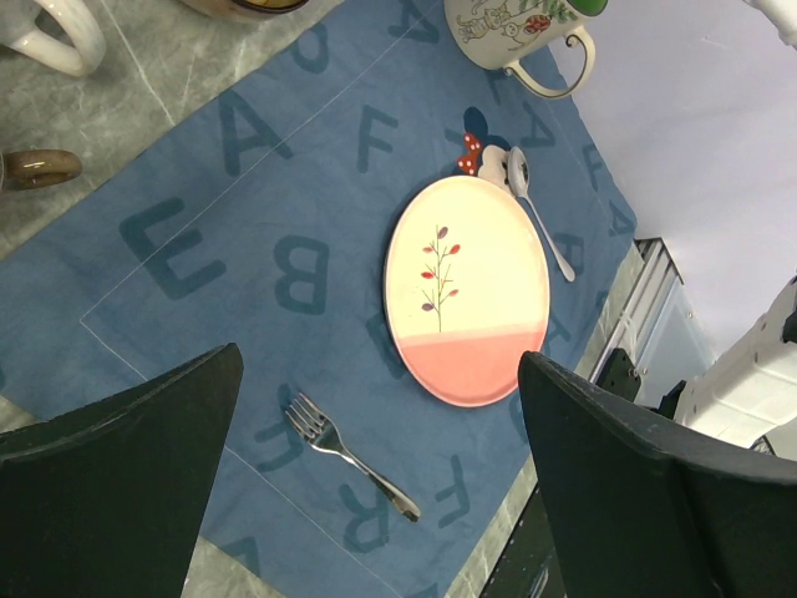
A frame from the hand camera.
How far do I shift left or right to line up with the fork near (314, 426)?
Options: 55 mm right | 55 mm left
55 mm left

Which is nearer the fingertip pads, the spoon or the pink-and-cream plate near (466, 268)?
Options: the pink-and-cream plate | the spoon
the pink-and-cream plate

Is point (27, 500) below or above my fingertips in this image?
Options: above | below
below

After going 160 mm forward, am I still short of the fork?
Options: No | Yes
No

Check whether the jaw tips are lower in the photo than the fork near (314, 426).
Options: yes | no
no

